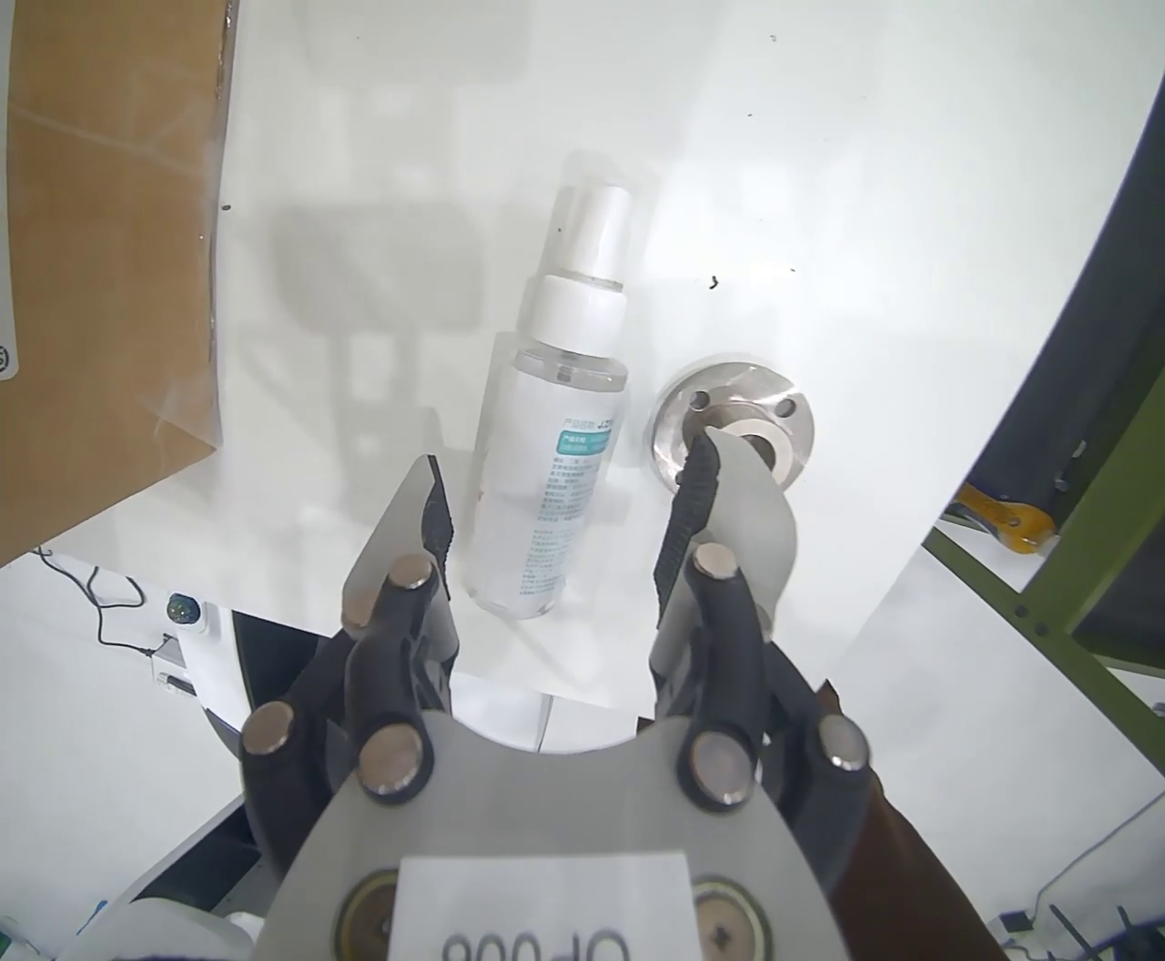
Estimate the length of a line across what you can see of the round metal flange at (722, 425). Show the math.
Actual size ≈ 5.7 cm
Opposite edges: (651, 427), (812, 423)
Size in pixels = √((812 - 651)² + (427 - 423)²) = 161 px
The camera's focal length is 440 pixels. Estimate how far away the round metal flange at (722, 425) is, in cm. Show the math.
Depth = focal length · actual size / size in pixels = 440 · 5.7 / 161 = 15.6 cm
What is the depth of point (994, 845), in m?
1.153
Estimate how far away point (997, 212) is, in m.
0.125
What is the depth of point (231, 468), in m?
0.189
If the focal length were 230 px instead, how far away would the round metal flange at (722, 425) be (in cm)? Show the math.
Depth = focal length · actual size / size in pixels = 230 · 5.7 / 161 = 8.1 cm
